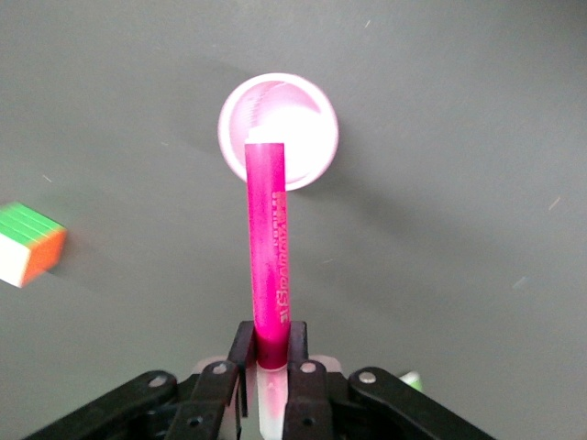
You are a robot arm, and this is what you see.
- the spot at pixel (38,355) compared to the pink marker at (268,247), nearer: The pink marker at (268,247).
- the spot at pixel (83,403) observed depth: 564mm.
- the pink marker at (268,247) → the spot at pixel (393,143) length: 267mm.
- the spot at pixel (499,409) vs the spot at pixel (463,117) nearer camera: The spot at pixel (463,117).
